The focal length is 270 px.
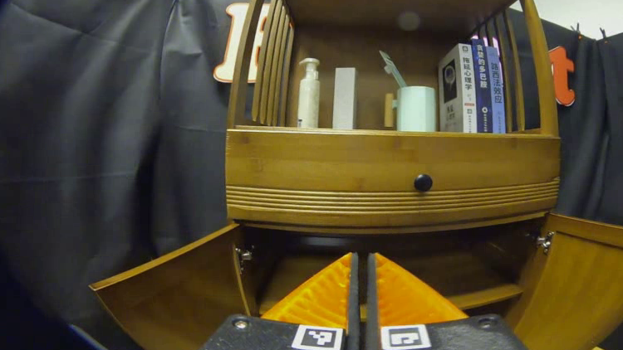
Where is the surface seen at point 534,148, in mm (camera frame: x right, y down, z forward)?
(338, -31, 301)

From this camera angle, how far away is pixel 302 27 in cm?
68.9

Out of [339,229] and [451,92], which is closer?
[339,229]

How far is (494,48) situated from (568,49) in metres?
0.578

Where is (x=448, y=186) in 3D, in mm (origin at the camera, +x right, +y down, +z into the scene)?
(184, 23, 326)

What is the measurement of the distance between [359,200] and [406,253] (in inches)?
17.35

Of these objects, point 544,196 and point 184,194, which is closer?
point 544,196

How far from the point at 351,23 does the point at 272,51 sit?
0.297 m

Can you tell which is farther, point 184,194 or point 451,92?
point 184,194

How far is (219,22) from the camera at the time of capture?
741 mm

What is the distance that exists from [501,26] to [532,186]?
1.672 feet

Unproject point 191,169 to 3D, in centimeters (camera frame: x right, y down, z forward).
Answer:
(-37.0, -0.5, 76.1)

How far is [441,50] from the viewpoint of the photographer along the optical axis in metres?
0.651

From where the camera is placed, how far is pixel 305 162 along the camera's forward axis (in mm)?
345

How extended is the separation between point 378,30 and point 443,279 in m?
0.796

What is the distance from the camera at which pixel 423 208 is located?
334 mm

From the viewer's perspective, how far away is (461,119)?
1.651 ft

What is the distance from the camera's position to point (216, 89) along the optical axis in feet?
2.521

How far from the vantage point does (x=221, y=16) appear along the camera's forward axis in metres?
0.738

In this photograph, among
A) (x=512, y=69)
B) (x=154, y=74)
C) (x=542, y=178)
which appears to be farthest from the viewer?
(x=154, y=74)

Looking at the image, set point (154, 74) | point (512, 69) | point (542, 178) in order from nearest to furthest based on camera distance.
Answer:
point (542, 178) → point (512, 69) → point (154, 74)

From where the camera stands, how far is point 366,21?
62.9 centimetres

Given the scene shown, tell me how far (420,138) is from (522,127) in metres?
0.308
